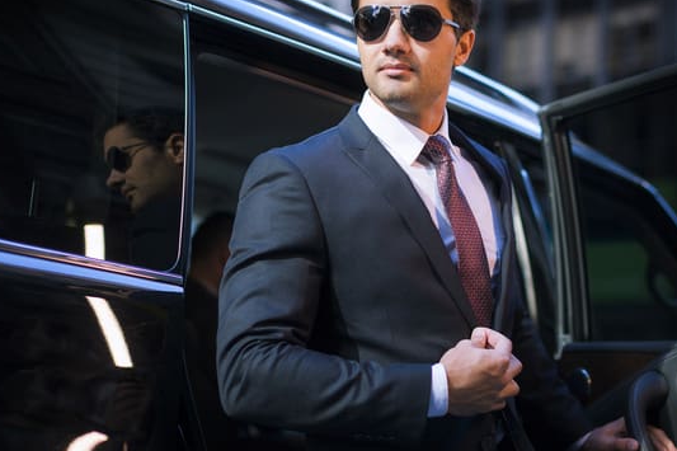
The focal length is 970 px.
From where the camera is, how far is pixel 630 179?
360 centimetres

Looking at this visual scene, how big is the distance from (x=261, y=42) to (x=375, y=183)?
646mm

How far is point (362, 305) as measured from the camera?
1.68m

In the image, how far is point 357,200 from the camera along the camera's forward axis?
67.5 inches

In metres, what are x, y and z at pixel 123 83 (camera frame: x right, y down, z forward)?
(-0.44, -0.29, 2.02)

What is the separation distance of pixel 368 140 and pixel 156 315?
51 centimetres

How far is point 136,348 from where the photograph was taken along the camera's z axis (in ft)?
5.75

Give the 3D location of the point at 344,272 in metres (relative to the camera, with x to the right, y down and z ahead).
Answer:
(0.01, 0.08, 1.69)

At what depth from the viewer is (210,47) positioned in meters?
2.15

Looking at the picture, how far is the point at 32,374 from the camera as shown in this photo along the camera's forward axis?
159 centimetres

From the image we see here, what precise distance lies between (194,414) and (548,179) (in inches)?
61.7

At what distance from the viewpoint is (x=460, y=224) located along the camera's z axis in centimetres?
183

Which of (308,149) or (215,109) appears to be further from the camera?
(215,109)

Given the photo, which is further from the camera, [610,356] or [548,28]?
[548,28]

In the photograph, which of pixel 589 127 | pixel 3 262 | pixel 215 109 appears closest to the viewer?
pixel 3 262

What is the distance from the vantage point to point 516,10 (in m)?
26.1

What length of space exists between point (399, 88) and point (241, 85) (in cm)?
174

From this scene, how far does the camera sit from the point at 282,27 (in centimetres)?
225

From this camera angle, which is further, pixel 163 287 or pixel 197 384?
pixel 197 384

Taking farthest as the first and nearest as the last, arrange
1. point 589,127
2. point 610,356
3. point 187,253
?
point 589,127 → point 610,356 → point 187,253

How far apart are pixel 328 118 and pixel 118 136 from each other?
54.9 inches

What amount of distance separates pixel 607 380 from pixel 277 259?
1.50 metres

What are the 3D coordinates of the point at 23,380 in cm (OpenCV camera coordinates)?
(-50, 25, 158)
